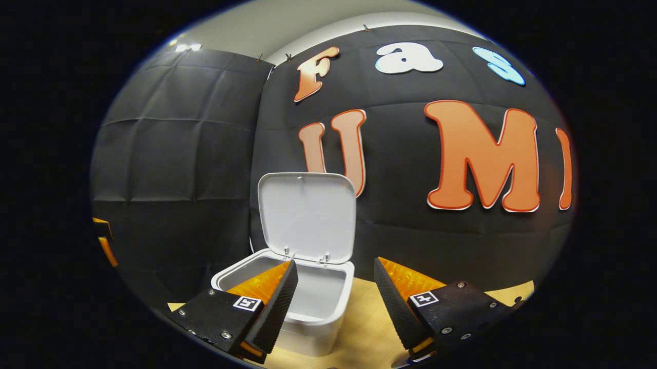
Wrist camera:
[request] How far does pixel (361, 182) lie from the point of view of this shot in centimeters? Tell me briefly.
[reply] Roughly 44.9 cm.
[request] Please tell me whether pixel (215, 162) or pixel (440, 232) is farther from the camera. Tell me briefly.
[reply] Pixel (215, 162), by depth.
[request] need distance pixel (251, 195) to pixel (239, 251)
Report lengths in centimeters. Tell me briefly.
[reply] roughly 33.3 cm
[request] From this vantage point, how far off is pixel (443, 235) in centimeters? Tell me briefly.
[reply] Depth: 32.2 cm.
[request] What's the distance from my viewpoint to pixel (355, 66) in centimeters? Tell me briefly.
[reply] Depth: 43.7 cm.
[request] Check whether the distance from the camera to pixel (239, 251) is below 200 cm.
[reply] yes
[request] Find the distance between pixel (361, 182) and pixel (443, 235). Report lengths in centimeters. Answer in a sentence.
[reply] I'd say 27.9 cm.
[request] camera to pixel (251, 195) distance pls
Report lengths in centimeters. Tell me briefly.
[reply] Somewhere near 76.1 cm.
